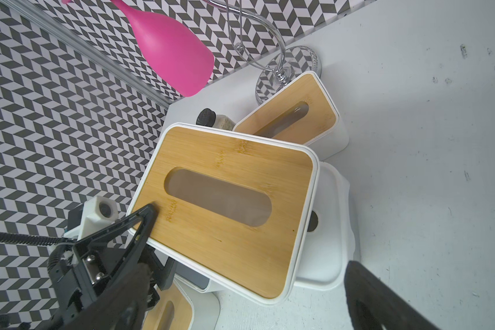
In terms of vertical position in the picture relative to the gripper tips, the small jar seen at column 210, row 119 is further up.
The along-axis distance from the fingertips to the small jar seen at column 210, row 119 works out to 29.5cm.
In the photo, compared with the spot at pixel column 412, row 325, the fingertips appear higher.
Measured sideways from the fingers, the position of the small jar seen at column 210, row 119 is 4.6cm to the left.
